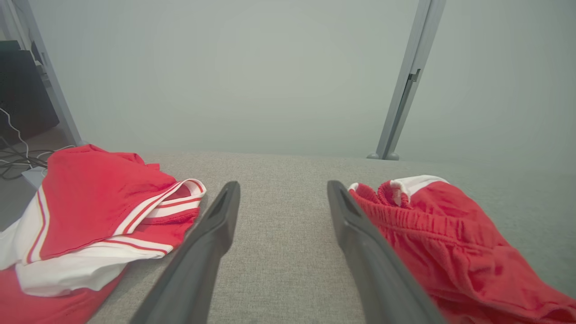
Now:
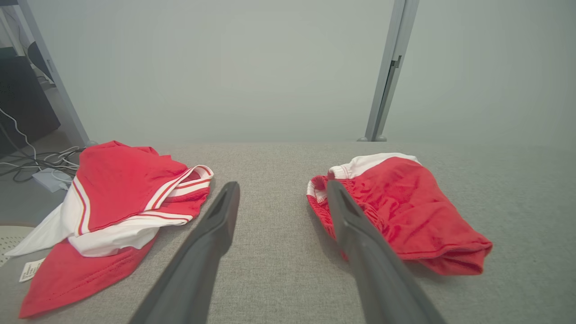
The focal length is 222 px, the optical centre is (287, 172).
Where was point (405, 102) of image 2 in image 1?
[421, 118]
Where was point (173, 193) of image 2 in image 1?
[153, 214]
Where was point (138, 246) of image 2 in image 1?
[97, 287]
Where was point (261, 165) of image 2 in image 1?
[264, 182]
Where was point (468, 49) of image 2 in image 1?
[491, 66]
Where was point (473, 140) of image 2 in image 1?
[490, 163]
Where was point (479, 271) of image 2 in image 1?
out of view
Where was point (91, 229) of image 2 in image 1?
[43, 257]
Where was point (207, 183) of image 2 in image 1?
[196, 203]
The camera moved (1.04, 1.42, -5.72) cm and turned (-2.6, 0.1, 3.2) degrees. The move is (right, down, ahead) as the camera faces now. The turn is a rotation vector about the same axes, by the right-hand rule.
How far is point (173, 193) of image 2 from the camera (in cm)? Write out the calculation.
In image 1: (153, 214)
Lens distortion: small
Without the rotation = (153, 214) rotated by (2.6, -0.1, -3.2) degrees = (156, 211)
Parallax in y = 211 − 193 = 18 px
Pixels from centre = 211 − 172 = 39 px
Depth = (focal length × move down − pixels from centre × move ahead) / parallax = (222 × 1.42 − 39 × (-5.72)) / 18 = (315.24 − (-223.08)) / 18 = 538.32 / 18 = 29.9 cm
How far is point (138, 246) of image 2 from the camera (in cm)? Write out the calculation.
In image 1: (97, 287)
Lens distortion: too large to triangulate
Estimated depth ≈ 23.0 cm
